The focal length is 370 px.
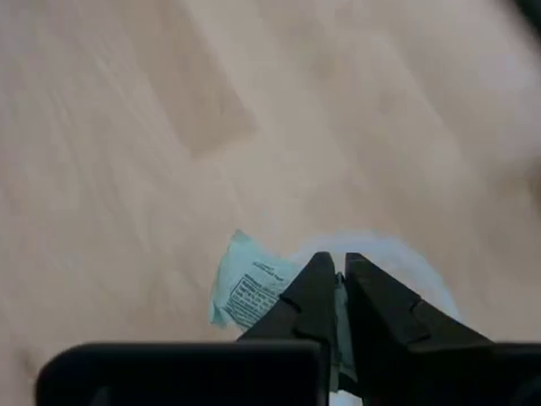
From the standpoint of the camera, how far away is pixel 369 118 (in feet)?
0.883

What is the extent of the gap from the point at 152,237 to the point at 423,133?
212 mm

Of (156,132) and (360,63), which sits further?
(360,63)

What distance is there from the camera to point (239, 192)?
0.229m

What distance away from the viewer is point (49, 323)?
7.35 inches

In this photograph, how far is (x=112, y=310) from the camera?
19.4cm

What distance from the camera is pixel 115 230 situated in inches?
8.11

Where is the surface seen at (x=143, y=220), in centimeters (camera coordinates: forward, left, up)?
(21.1, 7.1, -1.0)

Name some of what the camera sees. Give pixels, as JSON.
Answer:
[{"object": "pale green-and-white packet", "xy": [251, 290]}]

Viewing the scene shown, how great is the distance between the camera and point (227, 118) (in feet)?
0.792

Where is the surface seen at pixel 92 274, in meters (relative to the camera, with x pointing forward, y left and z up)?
(0.197, 0.092, -0.037)

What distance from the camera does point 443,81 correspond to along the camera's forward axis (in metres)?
0.299

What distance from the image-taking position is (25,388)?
177 mm

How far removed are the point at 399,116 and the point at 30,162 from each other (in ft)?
0.803

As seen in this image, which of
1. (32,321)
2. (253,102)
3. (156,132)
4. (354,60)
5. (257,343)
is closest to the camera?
(257,343)

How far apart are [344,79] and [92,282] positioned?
21.6 cm

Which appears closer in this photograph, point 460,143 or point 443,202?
point 443,202

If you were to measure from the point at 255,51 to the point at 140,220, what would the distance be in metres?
0.143
